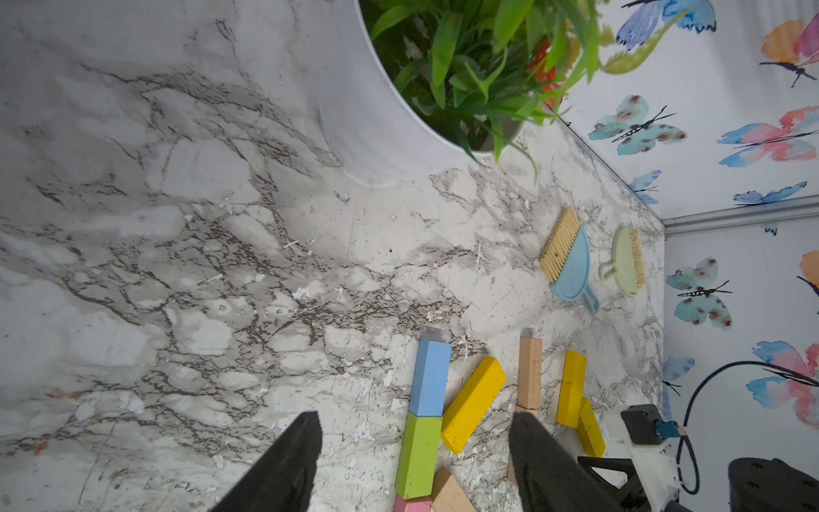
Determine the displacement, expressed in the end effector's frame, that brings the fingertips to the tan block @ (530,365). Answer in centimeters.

Right by 13.9 cm, down by 17.0 cm, forward by 19.0 cm.

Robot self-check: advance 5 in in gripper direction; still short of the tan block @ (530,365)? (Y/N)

Y.

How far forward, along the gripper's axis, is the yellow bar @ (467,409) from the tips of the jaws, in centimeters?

12.6 cm.

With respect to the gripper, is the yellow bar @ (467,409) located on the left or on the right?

Right.

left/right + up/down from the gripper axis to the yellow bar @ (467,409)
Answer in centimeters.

Right by 5.3 cm, down by 15.9 cm.

